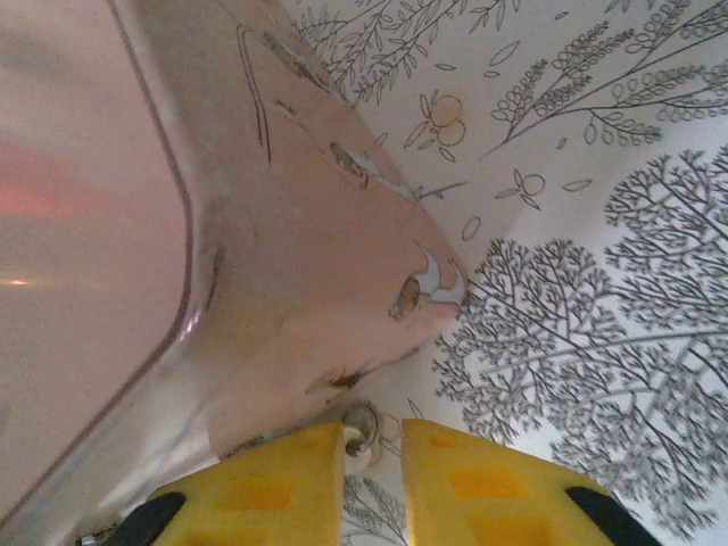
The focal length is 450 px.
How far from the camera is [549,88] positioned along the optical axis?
4.64 inches

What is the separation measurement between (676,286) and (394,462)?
90mm

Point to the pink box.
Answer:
(137, 228)

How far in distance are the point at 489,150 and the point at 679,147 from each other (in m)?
0.045

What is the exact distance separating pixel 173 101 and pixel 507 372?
0.325 feet

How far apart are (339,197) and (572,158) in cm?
6.4

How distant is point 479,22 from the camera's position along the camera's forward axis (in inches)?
5.15

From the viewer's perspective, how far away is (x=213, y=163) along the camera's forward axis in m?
0.062

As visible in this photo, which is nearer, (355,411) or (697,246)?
(697,246)

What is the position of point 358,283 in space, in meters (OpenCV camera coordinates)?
(-0.002, 0.002, 0.083)

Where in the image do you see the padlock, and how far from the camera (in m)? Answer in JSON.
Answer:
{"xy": [362, 423], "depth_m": 0.143}

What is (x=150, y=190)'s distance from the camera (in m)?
0.063

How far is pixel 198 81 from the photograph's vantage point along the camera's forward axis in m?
0.073

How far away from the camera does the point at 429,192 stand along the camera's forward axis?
0.446ft

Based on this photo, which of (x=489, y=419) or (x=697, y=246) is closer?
(x=697, y=246)

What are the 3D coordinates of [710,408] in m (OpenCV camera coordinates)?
(0.073, 0.029, 0.093)

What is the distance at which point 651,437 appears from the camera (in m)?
0.099

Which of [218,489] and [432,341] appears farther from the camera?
[432,341]

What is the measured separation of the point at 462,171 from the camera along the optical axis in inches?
5.13
